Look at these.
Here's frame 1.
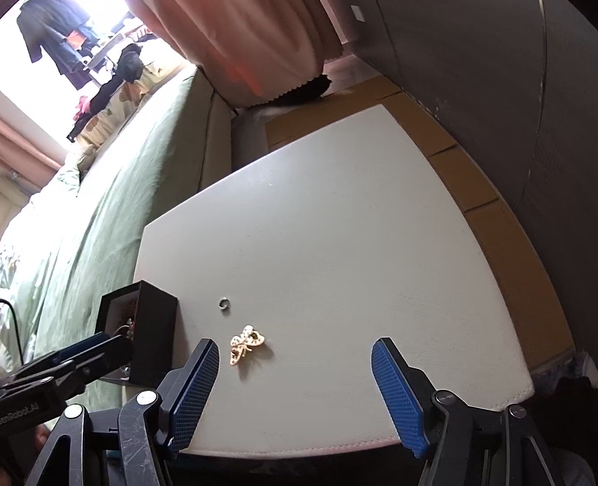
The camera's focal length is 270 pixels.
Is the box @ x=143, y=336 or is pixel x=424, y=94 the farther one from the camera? pixel x=424, y=94
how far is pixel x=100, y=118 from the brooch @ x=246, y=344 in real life around 2006 mm
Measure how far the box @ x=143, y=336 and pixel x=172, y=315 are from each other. around 53 mm
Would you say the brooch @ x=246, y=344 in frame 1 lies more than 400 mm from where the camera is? nope
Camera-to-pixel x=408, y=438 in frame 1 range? around 64 mm
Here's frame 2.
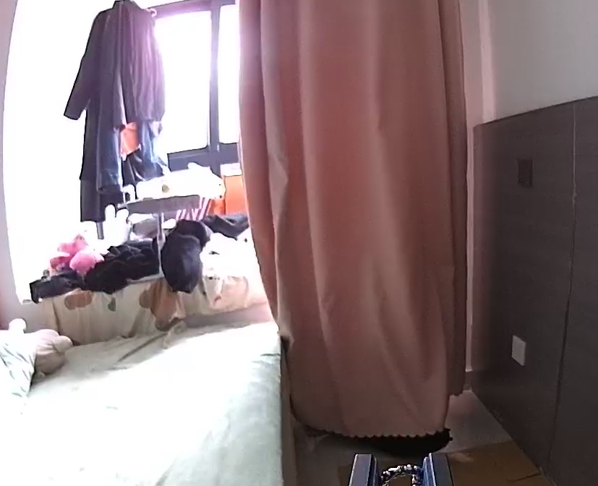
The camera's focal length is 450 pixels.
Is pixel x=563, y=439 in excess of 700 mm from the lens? yep
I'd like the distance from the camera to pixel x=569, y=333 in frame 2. around 1058 mm
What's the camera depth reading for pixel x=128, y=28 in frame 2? around 1903 mm
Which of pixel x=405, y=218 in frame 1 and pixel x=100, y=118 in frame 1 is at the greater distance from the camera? pixel x=100, y=118 in frame 1
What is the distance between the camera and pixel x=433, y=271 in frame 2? around 1532 mm
